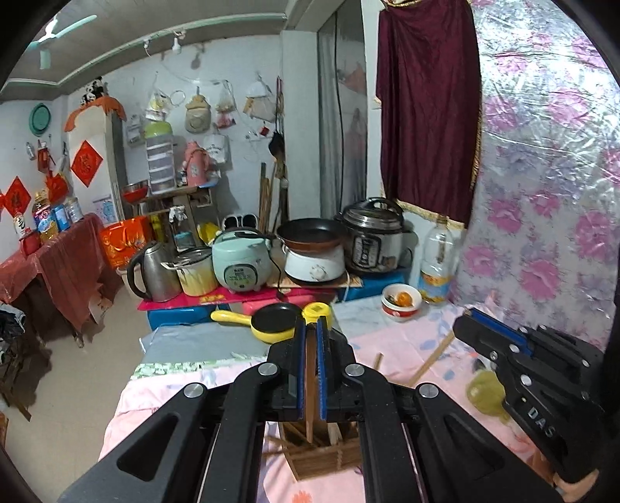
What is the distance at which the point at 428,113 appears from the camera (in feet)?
2.11

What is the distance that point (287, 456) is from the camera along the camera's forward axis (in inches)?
8.75

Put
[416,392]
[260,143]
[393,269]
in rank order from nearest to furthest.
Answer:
[416,392]
[393,269]
[260,143]

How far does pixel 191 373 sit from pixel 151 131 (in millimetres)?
1850

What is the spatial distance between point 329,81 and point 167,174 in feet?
5.29

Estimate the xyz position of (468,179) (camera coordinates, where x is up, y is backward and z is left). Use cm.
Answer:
(23.2, -52.2, -43.1)

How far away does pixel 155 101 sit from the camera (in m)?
1.46

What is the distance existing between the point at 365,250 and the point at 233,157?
1.73 m

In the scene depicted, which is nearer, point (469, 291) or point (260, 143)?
point (469, 291)

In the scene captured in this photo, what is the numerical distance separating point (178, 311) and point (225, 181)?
163.9 centimetres

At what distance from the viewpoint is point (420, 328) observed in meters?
0.57

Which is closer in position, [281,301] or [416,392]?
[416,392]

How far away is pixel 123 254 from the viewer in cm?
140.7

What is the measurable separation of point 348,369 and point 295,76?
2.25 m

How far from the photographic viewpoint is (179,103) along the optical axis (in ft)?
5.13

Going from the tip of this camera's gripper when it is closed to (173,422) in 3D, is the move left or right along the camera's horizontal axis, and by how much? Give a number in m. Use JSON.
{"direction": "left", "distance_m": 0.042}

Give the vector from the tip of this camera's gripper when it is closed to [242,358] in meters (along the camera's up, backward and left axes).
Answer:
(-0.201, -0.410, 0.170)

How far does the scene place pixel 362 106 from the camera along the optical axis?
1.92m

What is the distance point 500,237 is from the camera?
489 mm

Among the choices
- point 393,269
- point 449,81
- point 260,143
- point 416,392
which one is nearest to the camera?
point 416,392

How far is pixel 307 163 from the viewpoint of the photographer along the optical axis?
2.00 m

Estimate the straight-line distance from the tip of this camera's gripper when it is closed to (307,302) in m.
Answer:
0.70

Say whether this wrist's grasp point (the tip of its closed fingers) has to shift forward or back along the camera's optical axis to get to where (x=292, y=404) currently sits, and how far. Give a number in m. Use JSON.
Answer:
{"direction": "back", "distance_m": 0.063}

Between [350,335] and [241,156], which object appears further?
[241,156]

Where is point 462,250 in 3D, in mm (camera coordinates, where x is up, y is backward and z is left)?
(40, -627, -463)

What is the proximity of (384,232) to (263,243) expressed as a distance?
17.09 inches

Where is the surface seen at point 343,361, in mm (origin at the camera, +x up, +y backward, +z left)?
(-38, -87, -12)
